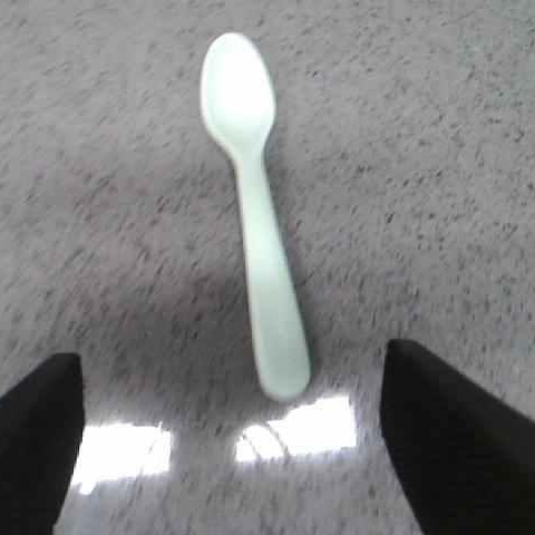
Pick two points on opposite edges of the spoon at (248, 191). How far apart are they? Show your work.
Real size ≈ 16.2 cm
Opposite edges: (228, 33), (276, 399)
Size in pixels = √((276 − 228)² + (399 − 33)²) = 369 px
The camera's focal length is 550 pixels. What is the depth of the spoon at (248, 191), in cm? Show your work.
Distance from the camera = focal length × real size ÷ size in pixels = 550 × 16.2 ÷ 369 = 24.1 cm
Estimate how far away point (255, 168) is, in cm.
24.1
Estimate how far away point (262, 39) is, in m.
0.26
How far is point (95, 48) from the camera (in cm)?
26.0
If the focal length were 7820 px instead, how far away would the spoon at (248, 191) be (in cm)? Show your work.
Distance from the camera = focal length × real size ÷ size in pixels = 7820 × 16.2 ÷ 369 = 343.3 cm
